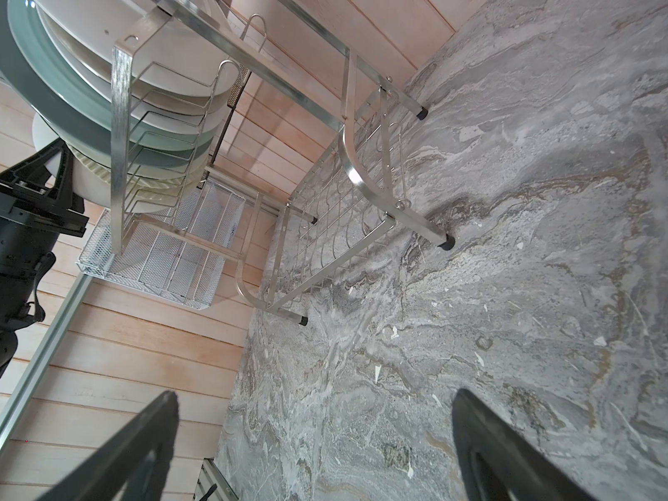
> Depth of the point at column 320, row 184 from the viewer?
The point at column 320, row 184 sits about 73.2 centimeters away.
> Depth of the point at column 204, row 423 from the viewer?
The point at column 204, row 423 sits about 74.8 centimeters away.
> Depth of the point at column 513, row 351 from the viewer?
The point at column 513, row 351 sits about 23.2 centimeters away.
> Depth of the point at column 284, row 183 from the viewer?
The point at column 284, row 183 sits about 89.9 centimeters away.
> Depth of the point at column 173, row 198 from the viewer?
The point at column 173, row 198 sits about 36.9 centimeters away.
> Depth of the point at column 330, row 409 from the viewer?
The point at column 330, row 409 sits about 38.6 centimeters away.
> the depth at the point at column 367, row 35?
Depth: 50.5 centimeters.
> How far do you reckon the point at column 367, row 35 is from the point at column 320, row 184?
Straight line: 31.9 centimeters.
